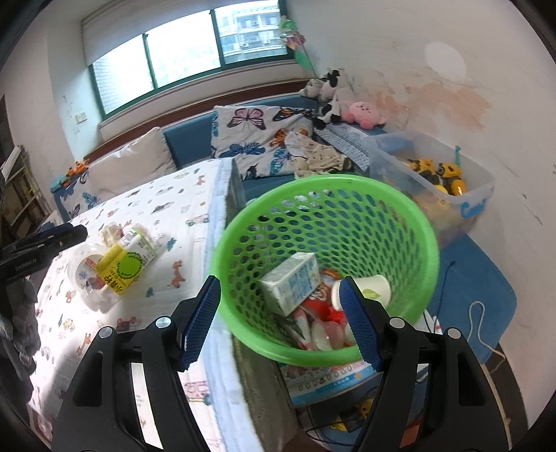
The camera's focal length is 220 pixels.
Teleop here, how wide is the small white-blue carton located at (292, 281) so I can set the jaws? -> I'd estimate 7.4 centimetres.
Depth to the small white-blue carton located at (292, 281), please. -> Somewhere near 32.6 centimetres.
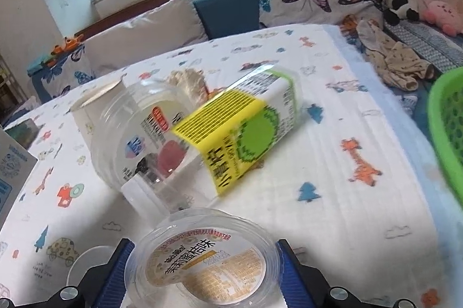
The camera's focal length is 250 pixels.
Teleop here, how wide is the yellow-labelled bottle located at (242, 136) so I can set the jaws? -> I'd estimate 6.0 centimetres.
Depth to the yellow-labelled bottle located at (242, 136), please. -> Somewhere near 16.9 centimetres.
